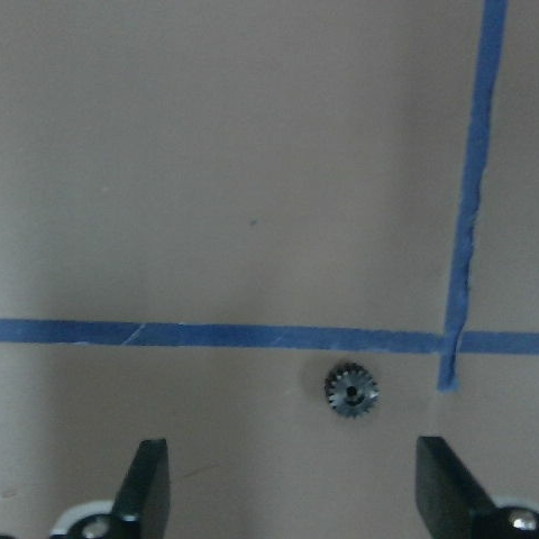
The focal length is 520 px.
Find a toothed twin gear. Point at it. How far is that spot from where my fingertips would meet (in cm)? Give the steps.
Where the fingertips would meet: pixel (290, 457), depth ≈ 16.0 cm
Toothed twin gear: pixel (350, 386), depth ≈ 22.7 cm
Forward = object depth - fingertip depth = 22.7 - 16.0 = 6.7 cm
Right of the fingertips ≈ 3.1 cm
Down from the fingertips ≈ -0.7 cm
Distance = sqrt(forward^2 + right^2 + down^2) = sqrt(6.7^2 + 3.1^2 + (-0.7)^2) = 7.4 cm
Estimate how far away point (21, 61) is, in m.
0.207
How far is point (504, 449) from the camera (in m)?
0.239
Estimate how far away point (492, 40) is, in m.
0.216
